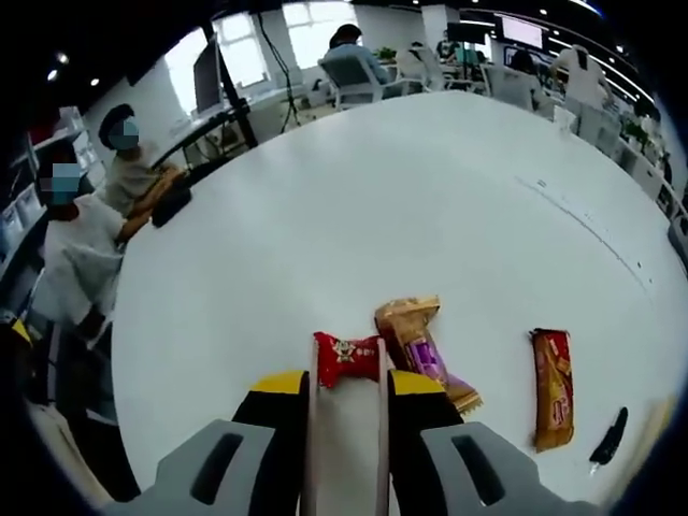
From where the picture was taken, pixel (357, 153) is about 33 centimetres away.
The distance between the lens and pixel (353, 203) is 26 centimetres.
The range from the camera to pixel (277, 274) is 20 centimetres.
Of pixel (280, 299) and pixel (348, 209), the one with the larger depth is pixel (348, 209).
In camera coordinates, pixel (291, 232) has a depth of 23 centimetres.
